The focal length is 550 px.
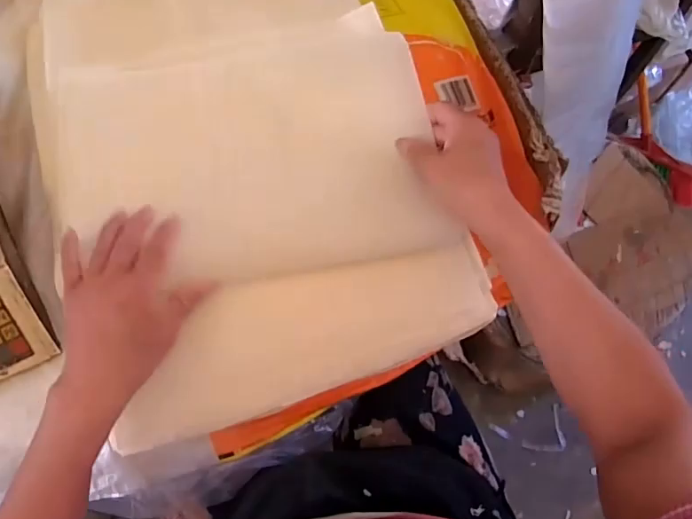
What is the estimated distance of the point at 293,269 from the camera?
1.350 feet

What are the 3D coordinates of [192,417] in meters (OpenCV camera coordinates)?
(-0.113, 0.124, 0.398)

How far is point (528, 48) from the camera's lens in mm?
552

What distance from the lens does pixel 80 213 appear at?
1.379 ft

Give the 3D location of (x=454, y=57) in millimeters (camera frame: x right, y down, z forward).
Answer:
(126, -217, 570)

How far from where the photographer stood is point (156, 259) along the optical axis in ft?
1.24

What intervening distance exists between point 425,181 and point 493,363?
62.2cm

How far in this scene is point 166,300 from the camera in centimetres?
37.7

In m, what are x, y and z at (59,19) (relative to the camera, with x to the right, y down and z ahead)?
(-0.294, -0.247, 0.472)

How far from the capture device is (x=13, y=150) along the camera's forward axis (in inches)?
19.47

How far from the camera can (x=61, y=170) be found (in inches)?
17.01

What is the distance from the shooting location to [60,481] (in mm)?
296

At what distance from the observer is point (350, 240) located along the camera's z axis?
42.6 cm
